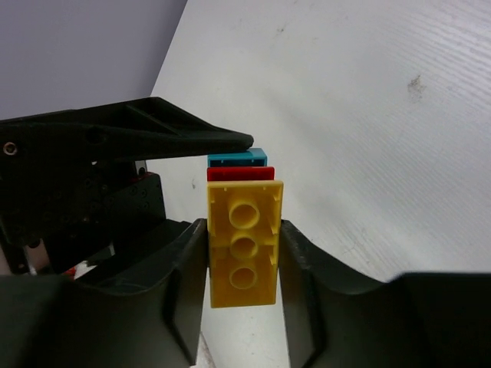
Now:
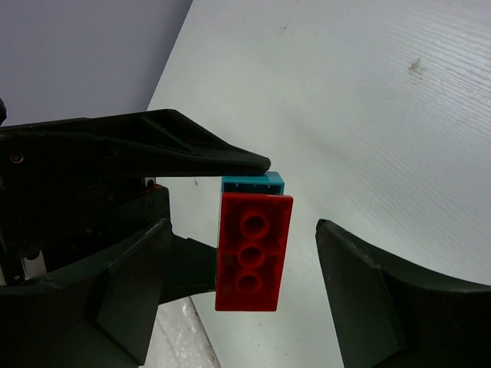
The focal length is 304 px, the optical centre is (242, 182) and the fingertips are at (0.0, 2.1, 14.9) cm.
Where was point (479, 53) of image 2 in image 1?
[482, 74]
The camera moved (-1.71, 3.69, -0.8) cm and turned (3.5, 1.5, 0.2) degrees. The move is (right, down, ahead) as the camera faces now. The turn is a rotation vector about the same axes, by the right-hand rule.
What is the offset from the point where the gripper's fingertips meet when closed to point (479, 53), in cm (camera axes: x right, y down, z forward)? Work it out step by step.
In image 1: (482, 74)
Lens distortion: small
Corrected for the turn = (482, 74) rotated by (-3.5, -1.5, -0.2) degrees = (465, 96)
Disparity in y = 96 - 53 = 43 px
Pixels from centre = 96 - 182 = -86 px
Depth = (focal length * move down - pixels from centre * move ahead) / disparity = (304 * 3.69 - (-86) * (-0.8)) / 43 = (1121.76 - 68.8) / 43 = 1052.96 / 43 = 24.5 cm
Right of the camera ~ 19.4 cm
Down from the camera ~ -10.6 cm
Offset = (right, down, depth) - fingertips = (19.4, -10.6, 24.5) - (0.0, 2.1, 14.9) = (19.4, -12.7, 9.6) cm
Between the fingers? no
